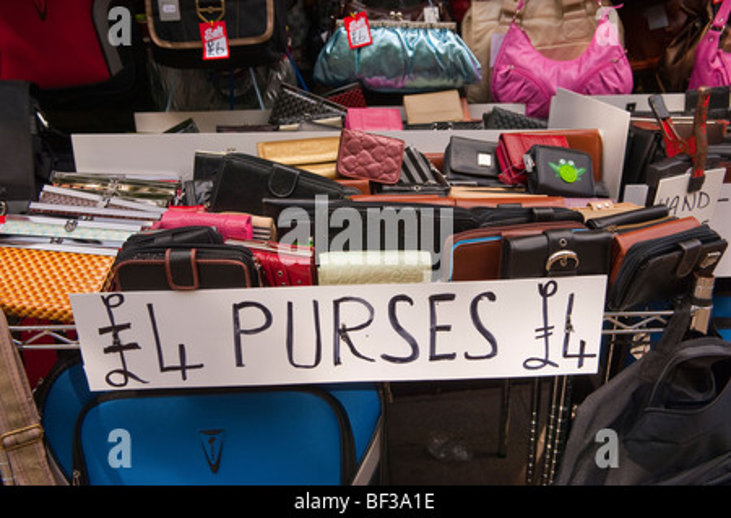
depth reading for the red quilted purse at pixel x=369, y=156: 973 mm
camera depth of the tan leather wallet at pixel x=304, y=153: 1004 mm
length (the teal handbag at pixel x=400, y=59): 281 mm
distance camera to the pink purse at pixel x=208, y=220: 752 mm
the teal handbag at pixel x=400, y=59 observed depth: 1274 mm
